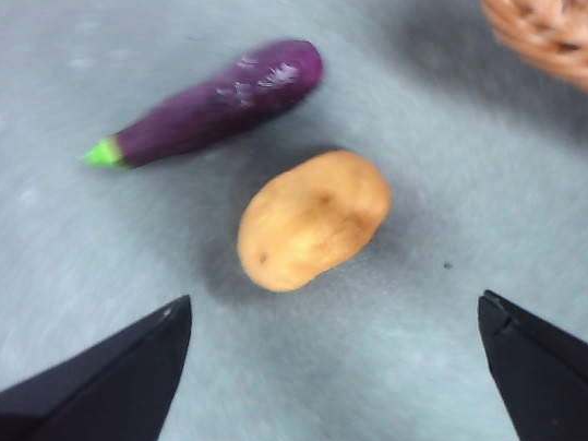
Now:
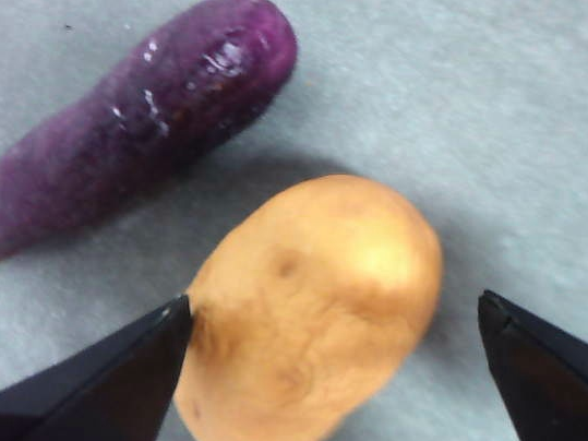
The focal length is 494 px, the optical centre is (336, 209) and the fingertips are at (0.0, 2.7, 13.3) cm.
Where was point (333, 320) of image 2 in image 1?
[346, 225]
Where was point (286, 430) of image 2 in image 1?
[308, 272]
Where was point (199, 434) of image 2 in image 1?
[255, 271]
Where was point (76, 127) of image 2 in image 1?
[197, 95]
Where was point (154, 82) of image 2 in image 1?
[242, 78]
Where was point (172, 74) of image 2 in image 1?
[254, 76]
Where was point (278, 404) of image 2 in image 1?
[312, 259]
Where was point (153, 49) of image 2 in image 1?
[244, 60]
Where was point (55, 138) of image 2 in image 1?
[184, 99]
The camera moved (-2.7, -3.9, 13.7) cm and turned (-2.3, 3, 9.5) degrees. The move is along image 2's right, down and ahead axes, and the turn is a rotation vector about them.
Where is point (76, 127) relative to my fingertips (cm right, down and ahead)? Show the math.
Match in image 1: (197, 95)
Lens distortion: small
With the camera's turn undone = (197, 95) rotated by (2.3, -3, -9.5) degrees = (148, 99)
Disparity in x = 148 - 76 = 72 px
Pixels from centre = 148 - 336 = -188 px
Depth = (focal length · move right - pixels from centre · move ahead) / disparity = (494 · (-2.7) - (-188) · 13.7) / 72 = (-1333.8 - (-2575.6)) / 72 = 1241.8 / 72 = 17.2 cm
Right of the camera = (x - centre x) · depth / focal length = (76 - 336) · 17.2 / 494 = -9.1 cm
Down from the camera = (y - centre y) · depth / focal length = (127 - 209) · 17.2 / 494 = -2.9 cm
From the fingertips = (right, down, depth) - fingertips = (-9.1, -2.9, 17.2) - (0.0, 2.7, 13.3) = (-9.1, -5.6, 3.9) cm
Is that point where the fingertips would close? no
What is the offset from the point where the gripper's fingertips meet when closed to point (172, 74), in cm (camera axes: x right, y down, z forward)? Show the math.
Match in image 1: (254, 76)
Lens distortion: small
With the camera's turn undone = (254, 76) rotated by (2.3, -3, -9.5) degrees = (203, 71)
Disparity in x = 203 - 172 = 31 px
Pixels from centre = 203 - 336 = -133 px
Depth = (focal length · move right - pixels from centre · move ahead) / disparity = (494 · (-2.7) - (-133) · 13.7) / 31 = (-1333.8 - (-1822.1)) / 31 = 488.3 / 31 = 15.8 cm
Right of the camera = (x - centre x) · depth / focal length = (172 - 336) · 15.8 / 494 = -5.2 cm
Down from the camera = (y - centre y) · depth / focal length = (74 - 209) · 15.8 / 494 = -4.3 cm
From the fingertips = (right, down, depth) - fingertips = (-5.2, -4.3, 15.8) - (0.0, 2.7, 13.3) = (-5.2, -7.0, 2.5) cm
Is that point where the fingertips would close? no
